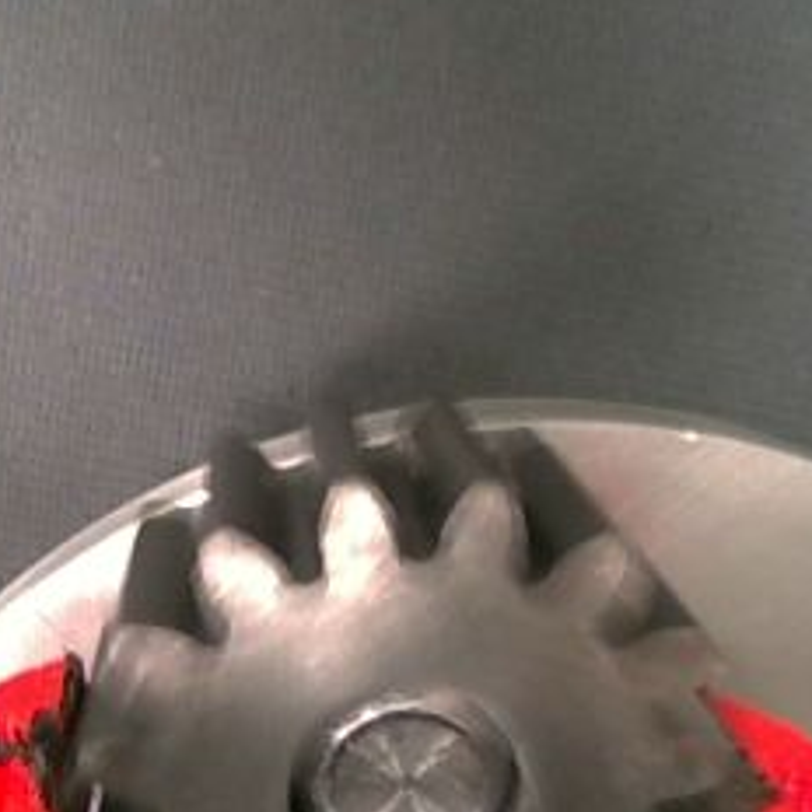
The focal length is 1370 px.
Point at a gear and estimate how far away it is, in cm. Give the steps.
Pixel: (383, 750)
Edges: (102, 783), (691, 699)
Apparent size = sqrt((691 - 102)**2 + (783 - 699)**2) = 595 px
Physical size ~ 3.6 cm
Distance = focal length * physical size / apparent size = 1370 * 3.6 / 595 = 8.3 cm
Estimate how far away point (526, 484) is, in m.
0.10
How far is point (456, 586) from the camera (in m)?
0.08
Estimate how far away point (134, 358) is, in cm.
11.4
